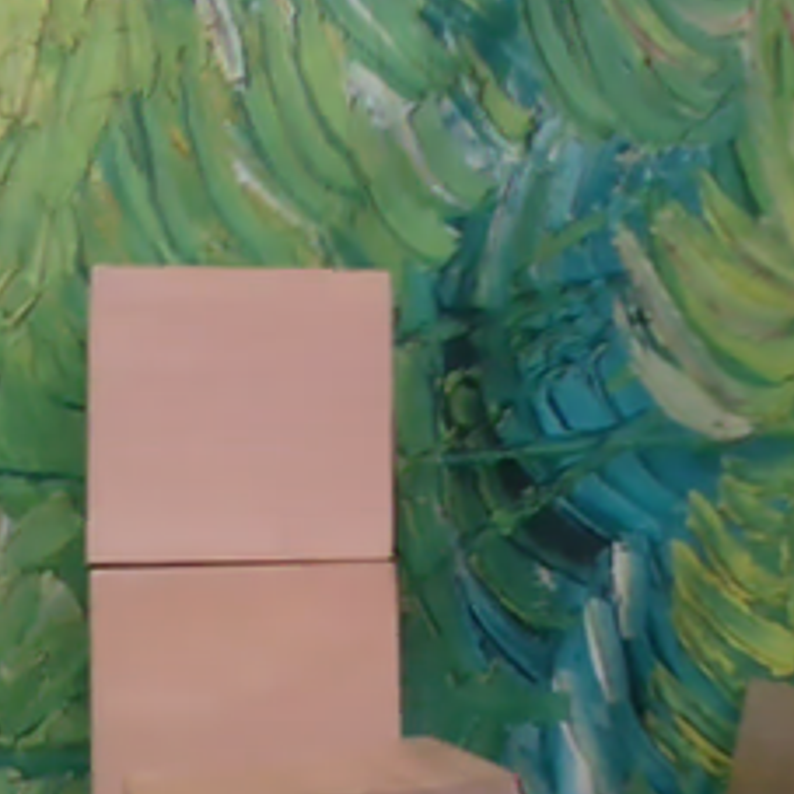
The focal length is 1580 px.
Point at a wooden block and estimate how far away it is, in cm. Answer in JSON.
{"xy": [243, 652], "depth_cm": 31.3}
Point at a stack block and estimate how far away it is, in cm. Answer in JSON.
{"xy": [299, 341], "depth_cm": 32.0}
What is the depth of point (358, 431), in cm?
32.0
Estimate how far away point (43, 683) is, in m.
0.356
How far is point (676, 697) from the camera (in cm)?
38.0
